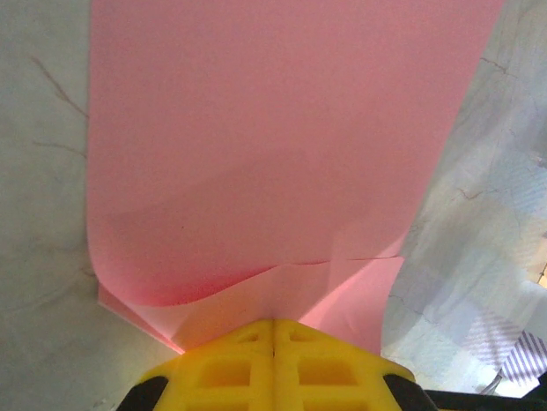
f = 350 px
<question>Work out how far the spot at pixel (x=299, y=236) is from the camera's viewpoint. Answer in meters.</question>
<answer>Around 0.09 meters.</answer>
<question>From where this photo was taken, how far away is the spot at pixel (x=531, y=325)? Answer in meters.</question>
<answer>Depth: 0.53 meters.</answer>
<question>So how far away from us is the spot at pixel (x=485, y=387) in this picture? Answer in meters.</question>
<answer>Approximately 0.48 meters.</answer>
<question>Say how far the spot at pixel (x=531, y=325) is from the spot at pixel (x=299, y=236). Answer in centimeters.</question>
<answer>62 centimeters or so.</answer>
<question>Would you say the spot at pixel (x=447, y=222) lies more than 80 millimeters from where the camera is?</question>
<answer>yes</answer>
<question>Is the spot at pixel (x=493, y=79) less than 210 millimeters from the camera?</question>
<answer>yes</answer>
